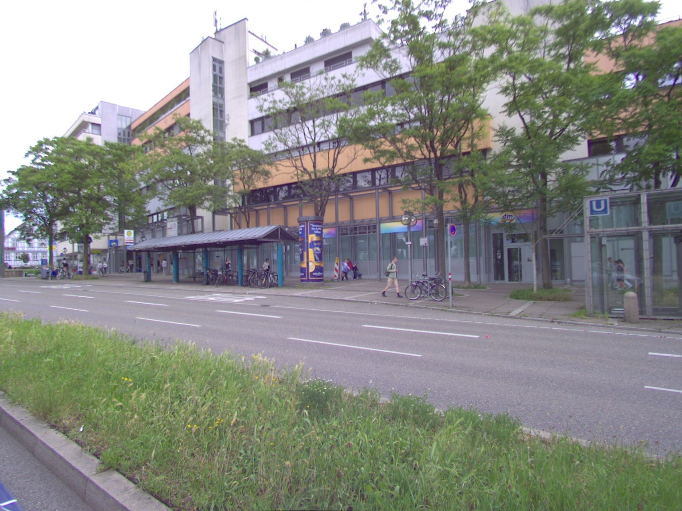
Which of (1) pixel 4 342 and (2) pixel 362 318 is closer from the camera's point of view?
(1) pixel 4 342

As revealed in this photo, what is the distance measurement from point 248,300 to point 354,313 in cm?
707

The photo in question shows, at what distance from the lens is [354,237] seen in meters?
33.9

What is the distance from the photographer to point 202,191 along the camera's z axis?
3053 cm

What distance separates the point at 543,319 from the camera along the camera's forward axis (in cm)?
1280

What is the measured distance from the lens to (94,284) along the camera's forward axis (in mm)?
32689

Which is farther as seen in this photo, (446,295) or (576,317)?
(446,295)

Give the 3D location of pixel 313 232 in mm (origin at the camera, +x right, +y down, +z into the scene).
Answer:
(-1678, -1302, 25123)

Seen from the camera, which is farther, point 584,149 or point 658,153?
point 584,149

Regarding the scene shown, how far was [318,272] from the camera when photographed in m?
25.2

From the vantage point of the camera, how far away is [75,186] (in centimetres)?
3454

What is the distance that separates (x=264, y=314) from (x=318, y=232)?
37.8 feet

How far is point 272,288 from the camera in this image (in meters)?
26.0

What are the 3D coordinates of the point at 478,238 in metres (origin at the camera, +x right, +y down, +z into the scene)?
(8.25, -1.02, 26.46)

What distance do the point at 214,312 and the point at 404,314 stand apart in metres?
6.51

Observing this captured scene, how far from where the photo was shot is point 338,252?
31552 millimetres

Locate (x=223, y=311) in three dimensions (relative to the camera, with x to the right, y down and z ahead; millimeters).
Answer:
(-4210, 1953, 14909)

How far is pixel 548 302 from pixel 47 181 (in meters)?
36.8

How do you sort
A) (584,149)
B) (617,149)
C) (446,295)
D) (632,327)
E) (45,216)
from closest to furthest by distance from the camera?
(632,327) < (446,295) < (584,149) < (617,149) < (45,216)

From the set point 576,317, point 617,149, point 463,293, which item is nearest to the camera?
point 576,317

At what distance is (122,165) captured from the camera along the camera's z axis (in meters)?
37.7

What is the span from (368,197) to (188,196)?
1339 cm

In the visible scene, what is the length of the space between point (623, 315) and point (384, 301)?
8.31 metres
